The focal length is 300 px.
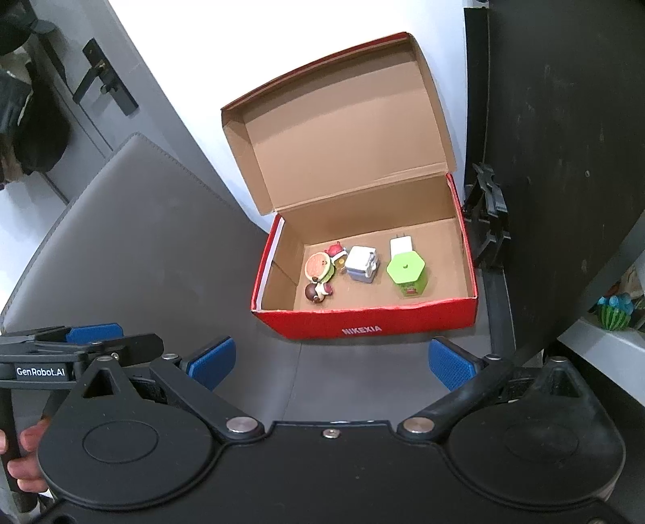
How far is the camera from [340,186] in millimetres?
483

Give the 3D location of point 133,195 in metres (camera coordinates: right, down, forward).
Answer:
(-0.293, -0.111, 0.372)

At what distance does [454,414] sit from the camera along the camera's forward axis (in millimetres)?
60

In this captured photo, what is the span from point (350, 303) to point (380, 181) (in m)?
0.205

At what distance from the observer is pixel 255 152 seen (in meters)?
0.499

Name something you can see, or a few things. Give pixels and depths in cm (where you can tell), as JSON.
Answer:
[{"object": "green hexagonal block", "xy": [406, 271], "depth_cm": 43.2}, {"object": "black clip", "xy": [486, 202]}, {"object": "grey padded seat", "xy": [141, 250], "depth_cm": 36.9}, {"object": "white-and-blue cube", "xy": [362, 263], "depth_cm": 48.1}, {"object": "black panel", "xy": [556, 161], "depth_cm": 21.5}, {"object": "white plug", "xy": [401, 245], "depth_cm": 49.6}]

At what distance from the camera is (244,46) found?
37.1cm

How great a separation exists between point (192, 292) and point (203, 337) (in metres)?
0.069

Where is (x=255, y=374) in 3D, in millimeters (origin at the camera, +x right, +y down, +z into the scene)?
(-121, 173, 466)

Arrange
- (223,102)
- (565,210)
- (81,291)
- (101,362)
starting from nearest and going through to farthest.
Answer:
(101,362) → (565,210) → (81,291) → (223,102)

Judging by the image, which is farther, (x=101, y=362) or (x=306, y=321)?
(x=306, y=321)

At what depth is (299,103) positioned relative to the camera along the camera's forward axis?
0.431 m

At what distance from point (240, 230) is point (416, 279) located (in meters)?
0.319

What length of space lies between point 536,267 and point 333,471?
345 mm

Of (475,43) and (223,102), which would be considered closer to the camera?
(475,43)

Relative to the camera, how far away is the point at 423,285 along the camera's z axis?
1.475ft

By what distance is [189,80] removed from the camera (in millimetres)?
428

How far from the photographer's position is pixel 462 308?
0.340 m
